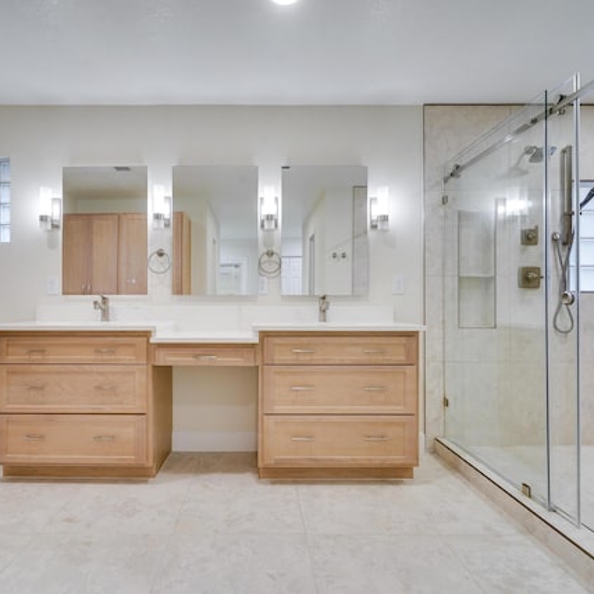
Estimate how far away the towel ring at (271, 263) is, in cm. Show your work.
Edge pixels: (269, 249), (269, 278)
Physical size ~ 19.1 cm
Size in pixels = 278 - 249 = 29 px
Focal length ~ 400 px
Depth = focal length * physical size / size in pixels = 400 * 19.1 / 29 = 263.4 cm
